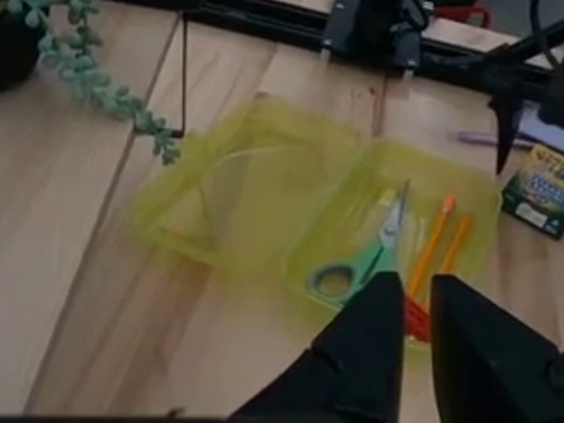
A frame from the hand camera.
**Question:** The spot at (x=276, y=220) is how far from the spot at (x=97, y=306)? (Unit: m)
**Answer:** Around 0.16 metres.

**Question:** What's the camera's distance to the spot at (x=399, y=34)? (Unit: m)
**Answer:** Around 0.75 metres.

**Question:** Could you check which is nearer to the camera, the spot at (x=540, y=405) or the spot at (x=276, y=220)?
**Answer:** The spot at (x=540, y=405), it seems.

